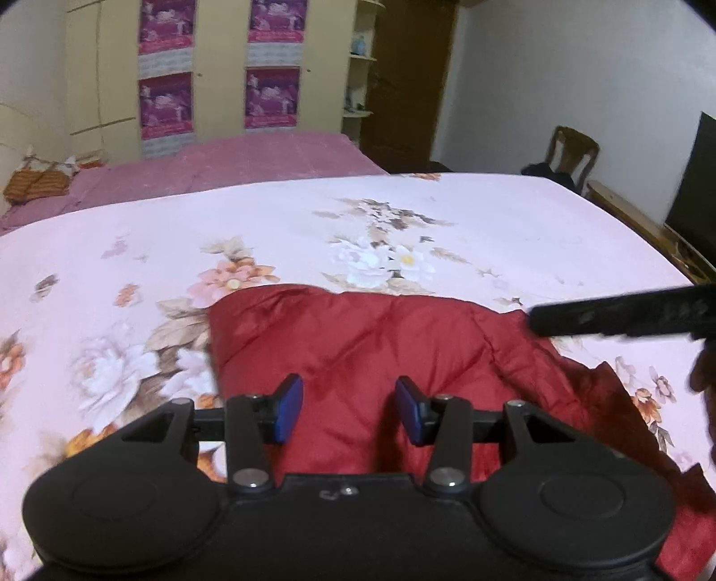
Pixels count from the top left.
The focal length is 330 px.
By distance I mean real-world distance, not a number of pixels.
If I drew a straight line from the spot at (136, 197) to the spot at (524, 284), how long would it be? About 132 cm.
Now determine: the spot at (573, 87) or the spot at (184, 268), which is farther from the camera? The spot at (573, 87).
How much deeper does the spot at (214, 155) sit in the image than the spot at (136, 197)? About 32 cm.
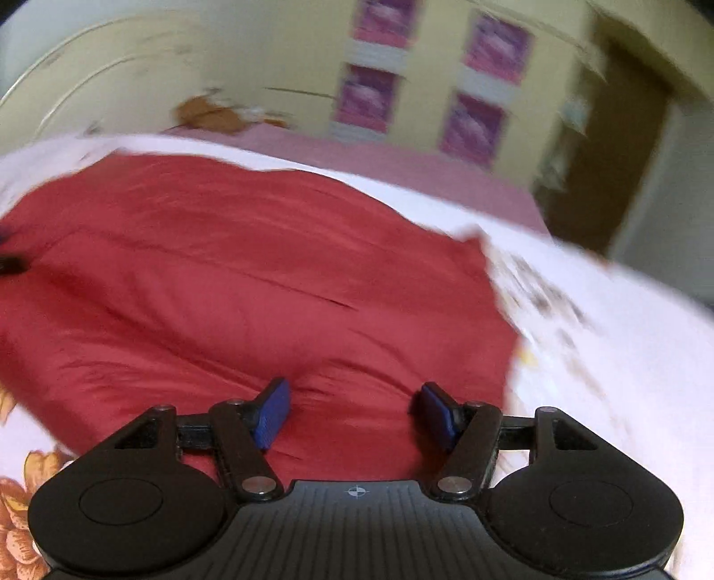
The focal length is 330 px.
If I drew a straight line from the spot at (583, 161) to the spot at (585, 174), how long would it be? About 11 cm.
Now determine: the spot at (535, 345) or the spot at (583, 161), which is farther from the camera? The spot at (583, 161).
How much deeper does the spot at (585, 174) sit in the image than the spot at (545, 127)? About 39 cm.
